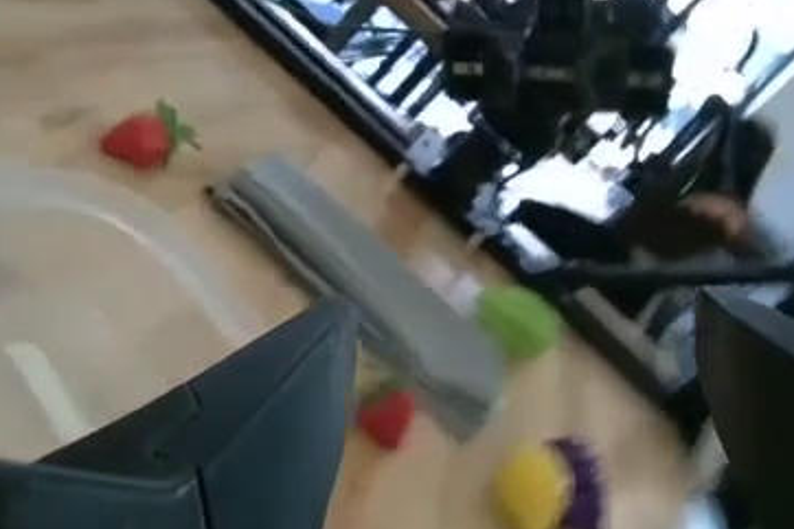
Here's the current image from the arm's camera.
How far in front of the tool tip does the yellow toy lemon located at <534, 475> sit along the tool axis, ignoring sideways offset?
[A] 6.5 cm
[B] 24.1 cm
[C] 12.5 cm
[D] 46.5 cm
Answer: [B] 24.1 cm
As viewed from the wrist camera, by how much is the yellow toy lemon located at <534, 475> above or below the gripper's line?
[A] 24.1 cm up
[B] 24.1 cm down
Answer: [B] 24.1 cm down
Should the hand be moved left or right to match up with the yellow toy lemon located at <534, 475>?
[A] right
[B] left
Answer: [A] right
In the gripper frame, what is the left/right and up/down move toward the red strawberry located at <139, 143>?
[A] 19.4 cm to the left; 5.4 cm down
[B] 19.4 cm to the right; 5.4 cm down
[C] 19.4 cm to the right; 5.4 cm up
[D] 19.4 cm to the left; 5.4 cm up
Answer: [A] 19.4 cm to the left; 5.4 cm down
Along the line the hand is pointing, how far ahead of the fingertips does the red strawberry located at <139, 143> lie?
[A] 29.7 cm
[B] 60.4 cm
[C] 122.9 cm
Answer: [A] 29.7 cm
